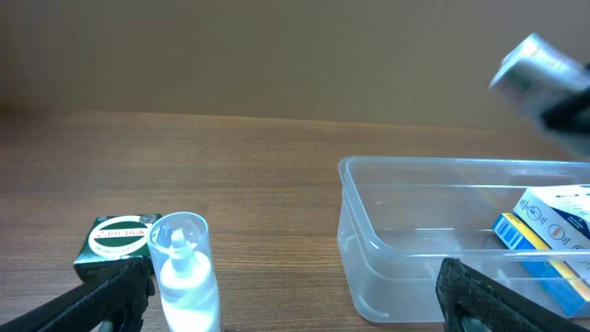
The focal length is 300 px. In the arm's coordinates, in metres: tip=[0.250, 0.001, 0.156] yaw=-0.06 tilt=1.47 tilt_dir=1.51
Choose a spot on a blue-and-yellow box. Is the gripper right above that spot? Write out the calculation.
Blue-and-yellow box: pixel (524, 237)
Going straight down, the gripper lands: below the image
Gap right in the image ≈ 0.260 m
Gap up in the image ≈ 0.173 m
Image right, in the arm's axes = (cos(yaw), sin(yaw)) = (cos(-0.06), sin(-0.06)) = (0.998, -0.060)
Image up, in the arm's axes = (-sin(yaw), cos(yaw)) = (0.060, 0.998)
Move = gap right × image right + gap up × image up = 0.260 × (0.998, -0.060) + 0.173 × (0.060, 0.998) = (0.270, 0.157) m
Goal = tip + move = (0.250, 0.001) + (0.270, 0.157) = (0.520, 0.158) m
Length of the move = √(0.270² + 0.157²) = 0.312 m
Lined up (within 0.02 m)? 0.312 ≥ 0.02, so no
